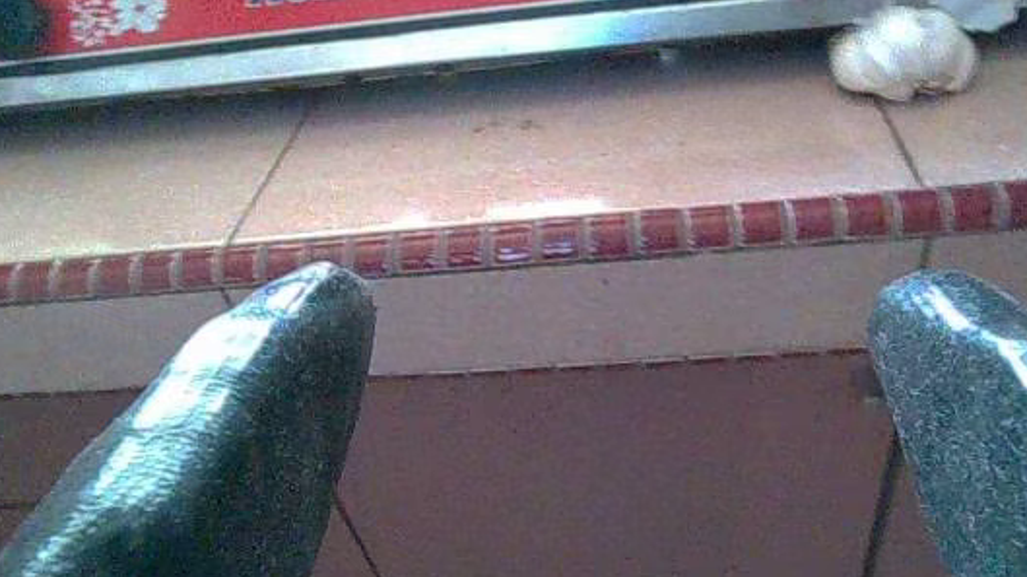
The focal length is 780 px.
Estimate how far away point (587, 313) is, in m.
0.319
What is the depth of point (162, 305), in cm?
33.2
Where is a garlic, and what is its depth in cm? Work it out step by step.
Position in the image: (903, 49)
Edge pixels: (894, 8), (910, 98)
Size in pixels = sqrt((910 - 894)^2 + (98 - 8)^2) = 91 px
Real size ≈ 3.8 cm
Distance from the camera = focal length * real size / size in pixels = 780 * 3.8 / 91 = 32.6 cm
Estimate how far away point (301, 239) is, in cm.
32.1
